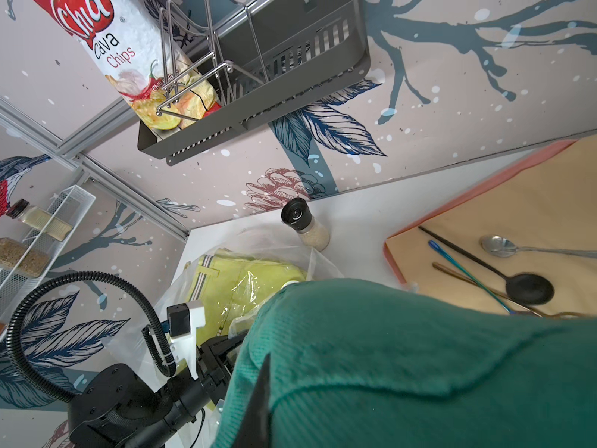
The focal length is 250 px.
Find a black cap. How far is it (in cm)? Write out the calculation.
Pixel: (296, 215)
Endpoints: (286, 204), (308, 225)
Apparent span = √((308 − 286)² + (225 − 204)²) = 30 px
Real span ≈ 6.6 cm
Distance from the camera = focal length × real span ÷ apparent span = 250 × 6.6 ÷ 30 = 55.0 cm
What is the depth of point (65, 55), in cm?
50.6
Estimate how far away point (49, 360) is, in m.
0.621
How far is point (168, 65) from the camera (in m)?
0.344
